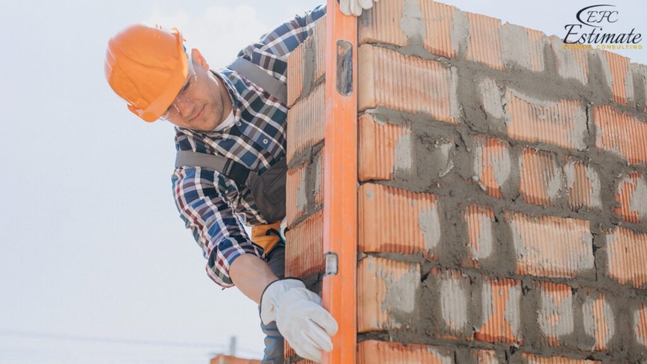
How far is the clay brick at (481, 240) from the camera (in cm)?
257.4
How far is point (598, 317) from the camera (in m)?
2.69
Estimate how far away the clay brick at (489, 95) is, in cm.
274.0
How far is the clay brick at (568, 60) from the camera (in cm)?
295.9
